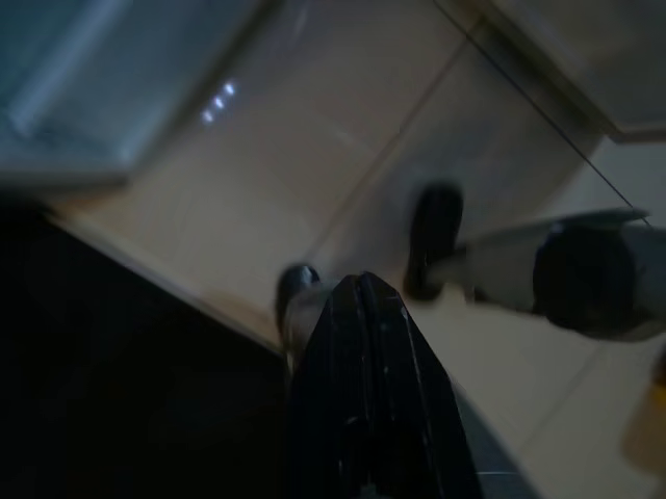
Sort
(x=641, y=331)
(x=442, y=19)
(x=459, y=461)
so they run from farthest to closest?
(x=442, y=19)
(x=641, y=331)
(x=459, y=461)

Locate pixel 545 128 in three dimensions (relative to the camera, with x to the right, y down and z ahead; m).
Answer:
(0.354, -0.202, 0.689)

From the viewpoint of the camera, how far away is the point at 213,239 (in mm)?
631

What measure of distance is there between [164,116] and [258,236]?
0.214 meters

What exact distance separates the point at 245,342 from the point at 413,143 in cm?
40.8

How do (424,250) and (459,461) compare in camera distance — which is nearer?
(459,461)

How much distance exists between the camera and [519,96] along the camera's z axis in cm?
67.0

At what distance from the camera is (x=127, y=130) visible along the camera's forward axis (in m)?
0.549

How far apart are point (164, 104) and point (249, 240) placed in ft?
0.736

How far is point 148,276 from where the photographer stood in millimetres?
614

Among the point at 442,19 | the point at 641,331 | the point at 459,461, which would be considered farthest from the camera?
the point at 442,19

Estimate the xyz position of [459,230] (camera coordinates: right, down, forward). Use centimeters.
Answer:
(20.6, -3.2, 67.9)

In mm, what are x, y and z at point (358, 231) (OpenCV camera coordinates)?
(40, -29, 669)

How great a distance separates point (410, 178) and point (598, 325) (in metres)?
0.407

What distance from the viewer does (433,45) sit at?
0.624m

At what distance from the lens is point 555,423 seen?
770 millimetres

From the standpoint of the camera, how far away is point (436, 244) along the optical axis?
25.29 inches

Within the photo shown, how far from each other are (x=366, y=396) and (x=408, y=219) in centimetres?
62.0

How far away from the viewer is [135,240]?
607 millimetres

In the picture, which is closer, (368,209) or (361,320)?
(361,320)

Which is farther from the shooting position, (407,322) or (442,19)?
(442,19)

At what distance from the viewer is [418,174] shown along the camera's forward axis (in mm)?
671

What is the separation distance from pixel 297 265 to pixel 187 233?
0.171 m
